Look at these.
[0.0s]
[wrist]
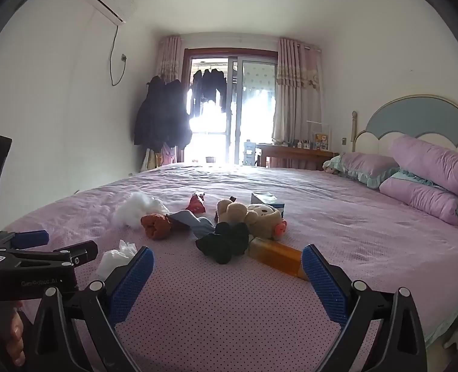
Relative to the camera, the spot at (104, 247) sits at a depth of 0.244 meters.
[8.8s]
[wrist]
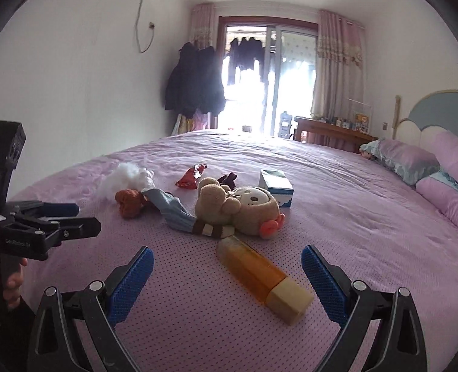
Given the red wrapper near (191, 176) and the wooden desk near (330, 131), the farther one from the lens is the wooden desk.
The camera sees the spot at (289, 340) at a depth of 0.113 meters.
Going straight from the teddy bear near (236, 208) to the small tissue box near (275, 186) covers 0.136 meters.
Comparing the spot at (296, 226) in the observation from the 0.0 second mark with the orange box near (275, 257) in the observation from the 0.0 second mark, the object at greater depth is the spot at (296, 226) in the observation from the 0.0 second mark.
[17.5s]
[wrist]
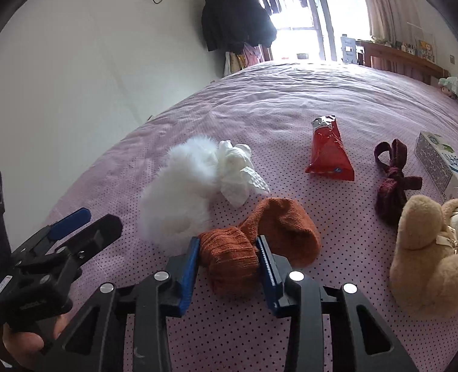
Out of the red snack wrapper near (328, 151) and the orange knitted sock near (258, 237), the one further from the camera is the red snack wrapper.
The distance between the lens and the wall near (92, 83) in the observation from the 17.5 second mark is 0.819 meters.
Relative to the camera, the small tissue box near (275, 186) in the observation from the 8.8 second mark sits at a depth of 0.334 meters.
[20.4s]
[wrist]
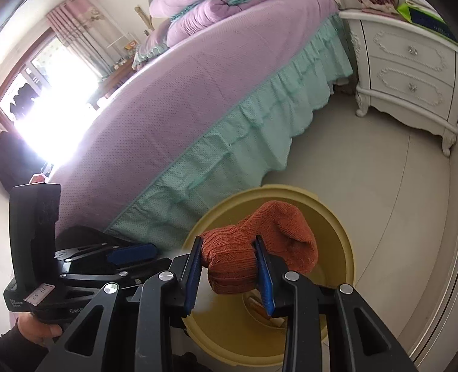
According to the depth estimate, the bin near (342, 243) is 0.214 meters from the camera.
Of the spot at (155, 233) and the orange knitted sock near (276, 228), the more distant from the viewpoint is the spot at (155, 233).
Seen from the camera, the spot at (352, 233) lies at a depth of 0.428 meters.
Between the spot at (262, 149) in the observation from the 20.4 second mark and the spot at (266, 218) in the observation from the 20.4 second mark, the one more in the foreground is the spot at (266, 218) in the observation from the 20.4 second mark.
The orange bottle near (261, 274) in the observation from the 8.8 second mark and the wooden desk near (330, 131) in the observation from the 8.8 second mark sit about 2.210 meters from each other.
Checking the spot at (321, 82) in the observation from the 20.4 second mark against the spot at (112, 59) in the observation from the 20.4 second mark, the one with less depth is the spot at (321, 82) in the observation from the 20.4 second mark.
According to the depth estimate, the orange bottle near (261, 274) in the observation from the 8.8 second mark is 0.159 meters from the camera.
